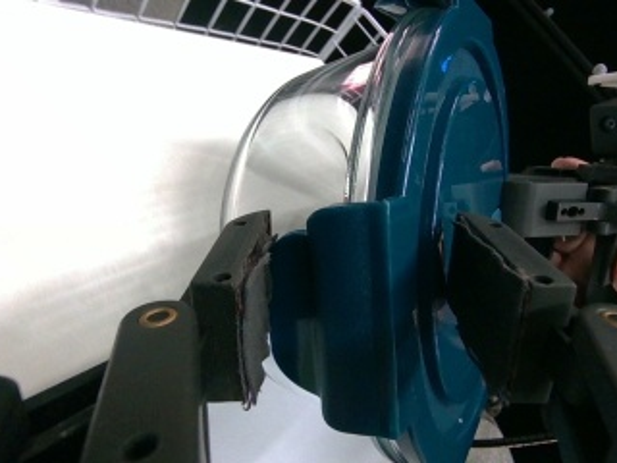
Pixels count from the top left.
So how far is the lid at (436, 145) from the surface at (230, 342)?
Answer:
7.0 cm
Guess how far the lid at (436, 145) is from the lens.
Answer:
10.7 cm
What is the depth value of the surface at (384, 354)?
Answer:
9.1 cm
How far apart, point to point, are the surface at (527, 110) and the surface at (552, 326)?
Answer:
111.1 cm
